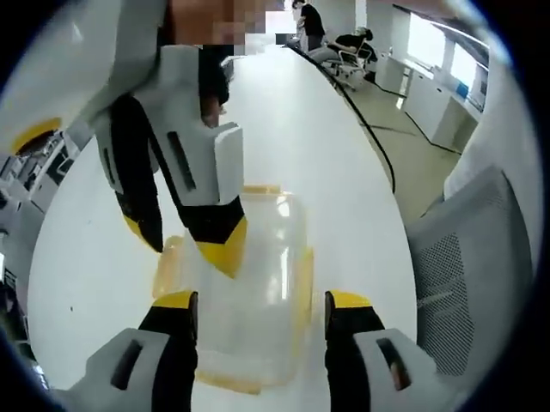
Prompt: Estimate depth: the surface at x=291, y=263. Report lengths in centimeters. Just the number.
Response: 20.7

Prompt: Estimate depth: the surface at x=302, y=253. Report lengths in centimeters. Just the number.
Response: 21.3

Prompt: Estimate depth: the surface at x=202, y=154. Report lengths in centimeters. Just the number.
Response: 6.1

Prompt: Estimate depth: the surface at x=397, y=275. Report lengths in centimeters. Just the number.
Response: 18.2

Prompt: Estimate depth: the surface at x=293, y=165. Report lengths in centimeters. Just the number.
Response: 29.3

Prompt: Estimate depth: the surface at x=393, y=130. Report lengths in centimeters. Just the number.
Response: 164.5

